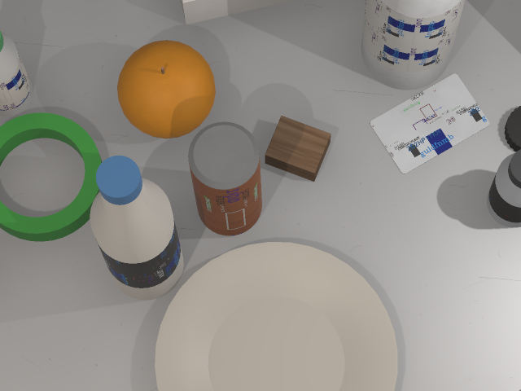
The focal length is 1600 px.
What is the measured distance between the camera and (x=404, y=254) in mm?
1297

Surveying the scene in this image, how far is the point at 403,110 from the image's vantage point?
133.2cm

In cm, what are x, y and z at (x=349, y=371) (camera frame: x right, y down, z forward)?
(7.0, 13.9, 126.3)

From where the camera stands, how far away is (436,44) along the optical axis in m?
1.254

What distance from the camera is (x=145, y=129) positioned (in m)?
1.289

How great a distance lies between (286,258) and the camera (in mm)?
1281

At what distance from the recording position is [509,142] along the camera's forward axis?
4.329 feet

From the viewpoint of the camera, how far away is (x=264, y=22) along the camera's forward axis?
1.359 meters

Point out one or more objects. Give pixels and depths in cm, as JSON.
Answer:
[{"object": "can", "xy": [226, 177], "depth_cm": 117.7}, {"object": "card", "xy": [429, 123], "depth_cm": 132.9}]

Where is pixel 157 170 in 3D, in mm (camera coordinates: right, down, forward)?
(-85, -21, 1321)

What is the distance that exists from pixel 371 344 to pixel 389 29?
0.248 metres

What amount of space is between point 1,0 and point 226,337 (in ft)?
1.162

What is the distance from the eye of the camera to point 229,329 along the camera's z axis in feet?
4.187

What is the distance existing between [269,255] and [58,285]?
0.173 m

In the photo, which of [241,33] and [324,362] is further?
[241,33]

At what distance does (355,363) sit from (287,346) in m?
0.055
